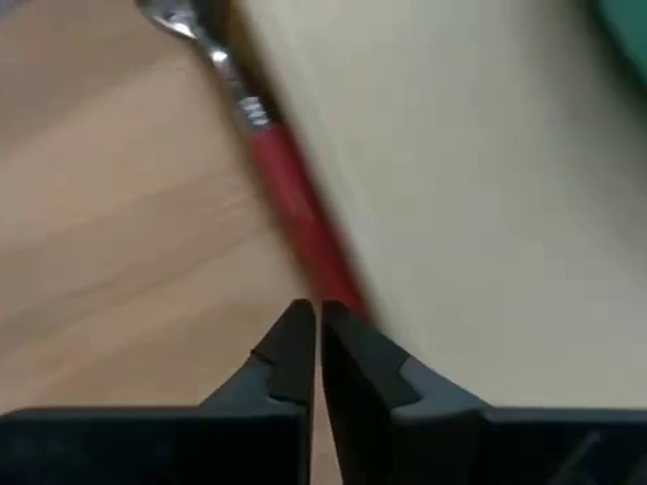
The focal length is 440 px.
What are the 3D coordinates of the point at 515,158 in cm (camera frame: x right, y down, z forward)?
(6.6, -2.9, 15.8)

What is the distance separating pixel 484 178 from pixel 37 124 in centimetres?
13.7

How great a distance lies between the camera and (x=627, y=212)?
0.555ft

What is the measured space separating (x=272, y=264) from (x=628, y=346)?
0.445 ft

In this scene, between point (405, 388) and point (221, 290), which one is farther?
point (221, 290)

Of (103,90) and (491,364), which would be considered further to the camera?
(491,364)

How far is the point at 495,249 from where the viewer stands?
0.153 meters

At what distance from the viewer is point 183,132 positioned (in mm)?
120

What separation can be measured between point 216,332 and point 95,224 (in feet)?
0.141

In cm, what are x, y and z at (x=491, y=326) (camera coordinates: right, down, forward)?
(5.5, 2.8, 15.0)

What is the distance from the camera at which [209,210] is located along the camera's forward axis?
120mm

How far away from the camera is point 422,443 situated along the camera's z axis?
0.159 ft

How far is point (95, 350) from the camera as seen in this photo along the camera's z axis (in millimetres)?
107

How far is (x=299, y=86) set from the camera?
133 millimetres

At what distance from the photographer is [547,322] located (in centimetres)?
15.8

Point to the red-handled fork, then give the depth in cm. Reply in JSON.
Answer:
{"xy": [282, 182], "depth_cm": 12.6}
